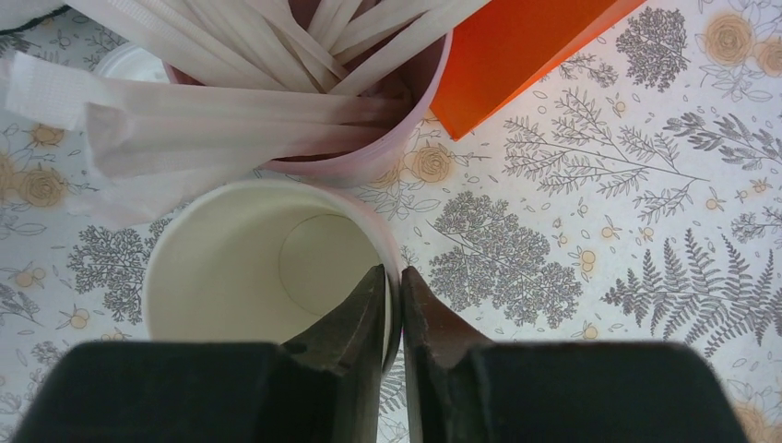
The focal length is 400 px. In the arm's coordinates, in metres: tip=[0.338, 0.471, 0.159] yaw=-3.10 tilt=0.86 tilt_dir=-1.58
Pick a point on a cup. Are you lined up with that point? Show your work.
Cup: at (267, 251)
Spot straight below the gripper: (392, 275)
Error right in the picture ≈ -0.064 m
Error up in the picture ≈ 0.005 m
Picture right, in the arm's axes = (cos(yaw), sin(yaw)) = (cos(-3.10), sin(-3.10)) = (-0.999, -0.042)
Picture up, in the arm's axes = (-sin(yaw), cos(yaw)) = (0.042, -0.999)
Move = error right * picture right + error up * picture up = -0.064 * (-0.999, -0.042) + 0.005 * (0.042, -0.999) = (0.064, -0.002) m
Goal = tip + move = (0.338, 0.471) + (0.064, -0.002) = (0.402, 0.469) m
Distance to move = sqrt(0.064^2 + (-0.002)^2) = 0.064 m
Lined up (within 0.02 m)? 0.064 >= 0.02, so no
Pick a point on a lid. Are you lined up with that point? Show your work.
Lid: at (128, 64)
Spot straight below the gripper: (392, 275)
Error right in the picture ≈ -0.159 m
Error up in the picture ≈ 0.119 m
Picture right, in the arm's axes = (cos(yaw), sin(yaw)) = (cos(-3.10), sin(-3.10)) = (-0.999, -0.042)
Picture up, in the arm's axes = (-sin(yaw), cos(yaw)) = (0.042, -0.999)
Move = error right * picture right + error up * picture up = -0.159 * (-0.999, -0.042) + 0.119 * (0.042, -0.999) = (0.164, -0.112) m
Goal = tip + move = (0.338, 0.471) + (0.164, -0.112) = (0.502, 0.359) m
Distance to move = sqrt(0.164^2 + (-0.112)^2) = 0.199 m
Lined up (within 0.02 m)? 0.199 >= 0.02, so no
